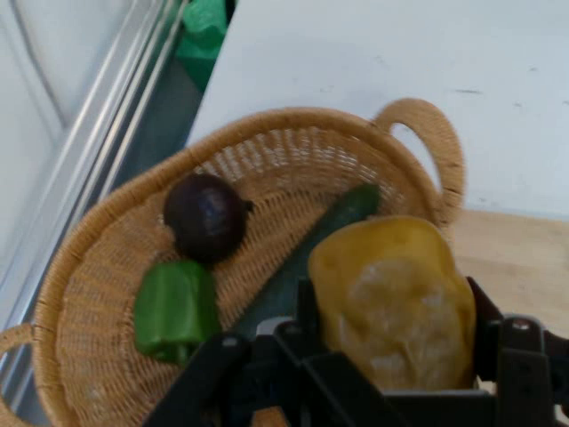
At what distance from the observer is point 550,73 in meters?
0.53

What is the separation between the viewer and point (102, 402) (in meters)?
0.42

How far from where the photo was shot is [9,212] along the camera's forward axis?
1.683ft

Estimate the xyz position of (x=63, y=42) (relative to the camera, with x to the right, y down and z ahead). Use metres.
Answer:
(-0.226, -0.175, 0.554)

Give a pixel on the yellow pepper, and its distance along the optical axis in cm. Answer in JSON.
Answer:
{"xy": [396, 302], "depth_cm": 14.9}

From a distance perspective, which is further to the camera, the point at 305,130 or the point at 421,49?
the point at 421,49

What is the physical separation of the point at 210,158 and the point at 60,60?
19.7 cm

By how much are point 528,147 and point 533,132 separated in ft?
0.05

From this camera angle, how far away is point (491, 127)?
526 millimetres

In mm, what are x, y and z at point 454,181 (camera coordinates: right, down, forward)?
(121, -23, 384)

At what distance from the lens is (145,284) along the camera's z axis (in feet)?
1.50

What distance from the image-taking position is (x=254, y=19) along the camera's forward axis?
26.26 inches

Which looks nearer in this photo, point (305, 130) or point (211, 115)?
point (305, 130)

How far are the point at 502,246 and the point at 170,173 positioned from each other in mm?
300

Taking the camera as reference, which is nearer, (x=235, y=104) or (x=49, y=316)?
(x=49, y=316)

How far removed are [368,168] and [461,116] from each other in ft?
0.40

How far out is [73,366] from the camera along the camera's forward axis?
1.412ft

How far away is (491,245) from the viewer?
0.47 metres
